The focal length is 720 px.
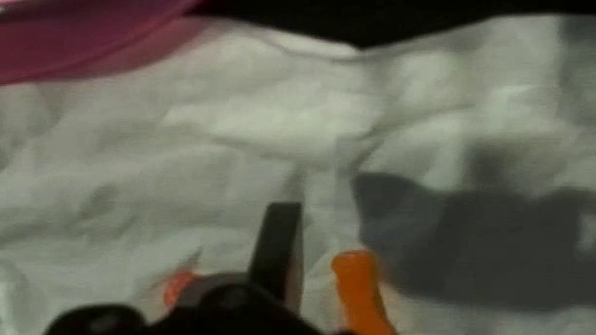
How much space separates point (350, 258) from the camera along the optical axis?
0.20 meters

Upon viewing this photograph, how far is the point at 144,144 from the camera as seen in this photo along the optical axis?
185 millimetres

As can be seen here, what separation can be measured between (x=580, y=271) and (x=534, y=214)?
0.081 feet

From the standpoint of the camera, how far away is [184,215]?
19.6 cm

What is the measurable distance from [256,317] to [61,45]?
0.275ft

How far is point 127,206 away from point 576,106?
0.391ft

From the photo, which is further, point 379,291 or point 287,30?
point 379,291

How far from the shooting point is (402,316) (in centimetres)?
21.1

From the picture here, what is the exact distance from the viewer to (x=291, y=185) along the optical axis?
0.19 m

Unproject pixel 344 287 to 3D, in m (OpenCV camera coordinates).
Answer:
(0.014, 0.035, 0.206)

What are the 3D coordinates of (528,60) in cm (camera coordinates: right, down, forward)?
(5.5, -2.6, 16.8)

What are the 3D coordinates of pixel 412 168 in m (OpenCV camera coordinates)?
(0.030, 0.000, 0.186)

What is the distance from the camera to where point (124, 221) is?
0.20 meters

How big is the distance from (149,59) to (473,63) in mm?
77

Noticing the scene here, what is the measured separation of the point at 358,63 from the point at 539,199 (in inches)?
2.49

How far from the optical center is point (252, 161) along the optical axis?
0.613 ft

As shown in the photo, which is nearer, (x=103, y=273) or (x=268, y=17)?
(x=268, y=17)

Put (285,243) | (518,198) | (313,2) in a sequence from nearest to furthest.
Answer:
1. (285,243)
2. (313,2)
3. (518,198)

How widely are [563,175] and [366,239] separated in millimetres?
56

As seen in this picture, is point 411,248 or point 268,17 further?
point 411,248

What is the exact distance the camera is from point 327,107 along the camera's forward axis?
0.18 meters

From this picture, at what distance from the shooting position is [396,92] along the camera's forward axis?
175mm

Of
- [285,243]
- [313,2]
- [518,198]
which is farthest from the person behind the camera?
[518,198]
